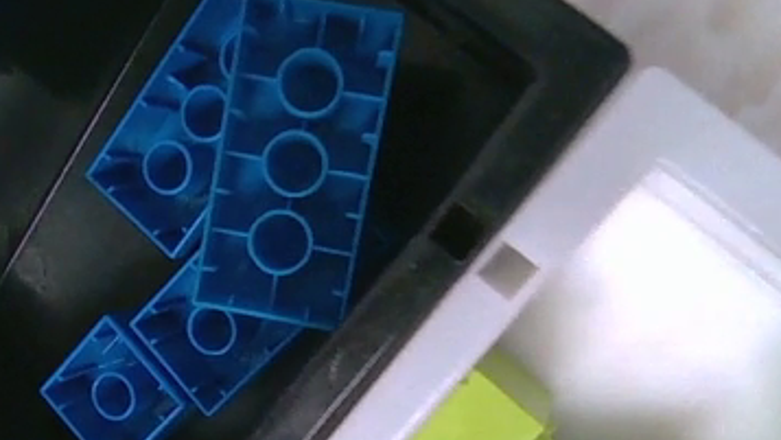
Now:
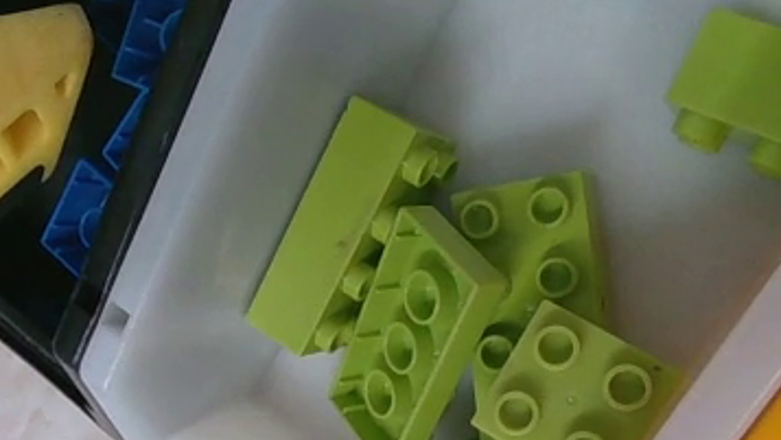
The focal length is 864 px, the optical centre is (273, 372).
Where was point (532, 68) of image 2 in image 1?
[651, 338]
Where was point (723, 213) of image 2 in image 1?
out of view
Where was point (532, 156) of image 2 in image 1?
[631, 427]
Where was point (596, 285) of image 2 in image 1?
out of view
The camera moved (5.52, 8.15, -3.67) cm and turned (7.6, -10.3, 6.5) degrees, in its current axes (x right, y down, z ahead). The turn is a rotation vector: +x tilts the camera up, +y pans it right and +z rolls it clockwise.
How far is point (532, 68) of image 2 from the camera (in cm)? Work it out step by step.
In image 1: (651, 338)
Lens distortion: small
With the camera's turn undone = (651, 338) rotated by (-7.6, 10.3, -6.5) degrees = (854, 399)
Disparity in y = 399 - 68 = 331 px
Pixels from centre = 399 - 372 = 27 px
Depth = (focal length * move down - pixels from centre * move ahead) / disparity = (864 * 8.15 - 27 * (-3.67)) / 331 = (7041.6 - (-99.09)) / 331 = 7140.69 / 331 = 21.6 cm
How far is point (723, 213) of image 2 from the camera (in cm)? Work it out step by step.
In image 1: out of view, so can't triangulate
Depth by eye ~ 19.8 cm
